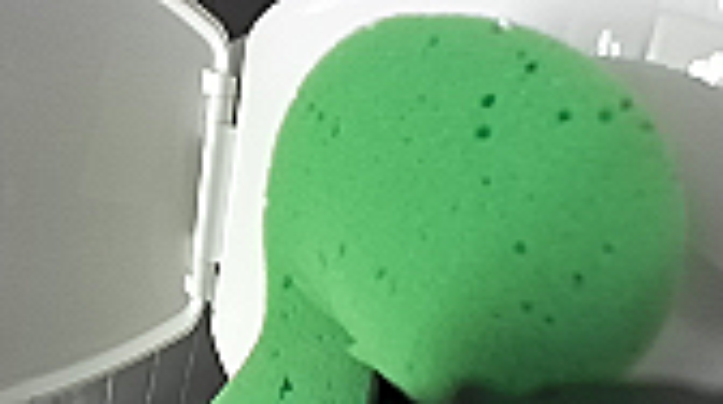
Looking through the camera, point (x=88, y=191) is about 29.6 cm away.
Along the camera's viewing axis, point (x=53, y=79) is 26.5 cm out.
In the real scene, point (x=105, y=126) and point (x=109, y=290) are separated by 14.2 cm, point to point.
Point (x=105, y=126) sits 29.1 cm from the camera.
